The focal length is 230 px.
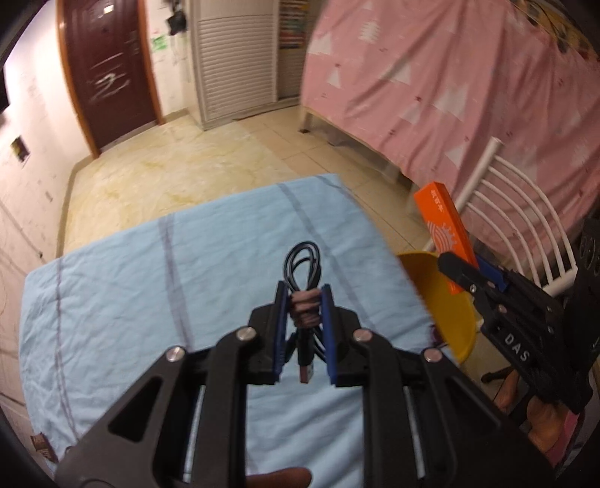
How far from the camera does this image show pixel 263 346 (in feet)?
0.244

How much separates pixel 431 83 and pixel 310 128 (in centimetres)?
113.3

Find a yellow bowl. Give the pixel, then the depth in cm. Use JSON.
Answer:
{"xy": [446, 312], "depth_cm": 39.9}

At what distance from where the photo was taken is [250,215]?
0.900ft

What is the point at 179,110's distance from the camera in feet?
6.434

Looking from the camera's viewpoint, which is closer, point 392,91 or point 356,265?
point 356,265

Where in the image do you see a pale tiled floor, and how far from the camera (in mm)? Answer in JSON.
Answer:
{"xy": [188, 161], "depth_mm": 1525}

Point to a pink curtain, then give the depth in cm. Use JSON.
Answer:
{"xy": [431, 75], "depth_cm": 86.5}

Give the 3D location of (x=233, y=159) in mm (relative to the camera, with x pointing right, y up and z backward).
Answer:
(-511, 567, -1557)

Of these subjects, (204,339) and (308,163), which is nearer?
(204,339)

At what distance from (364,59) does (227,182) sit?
1185mm

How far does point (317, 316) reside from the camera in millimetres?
113

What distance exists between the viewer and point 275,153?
1625 mm

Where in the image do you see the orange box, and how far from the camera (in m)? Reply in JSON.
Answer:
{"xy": [443, 229], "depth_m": 0.167}

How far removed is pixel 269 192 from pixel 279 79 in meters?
2.203

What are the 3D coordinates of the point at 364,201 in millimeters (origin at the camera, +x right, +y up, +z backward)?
(377, 223, -1396)

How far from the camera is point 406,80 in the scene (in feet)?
3.218

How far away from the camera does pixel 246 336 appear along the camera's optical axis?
2.95 inches

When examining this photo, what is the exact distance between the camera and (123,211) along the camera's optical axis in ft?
3.985

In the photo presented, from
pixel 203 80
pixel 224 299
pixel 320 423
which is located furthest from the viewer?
pixel 203 80

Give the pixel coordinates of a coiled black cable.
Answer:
(303, 270)

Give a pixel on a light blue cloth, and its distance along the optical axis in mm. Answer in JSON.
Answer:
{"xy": [120, 285], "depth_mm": 202}

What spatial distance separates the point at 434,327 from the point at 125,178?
204.3 centimetres
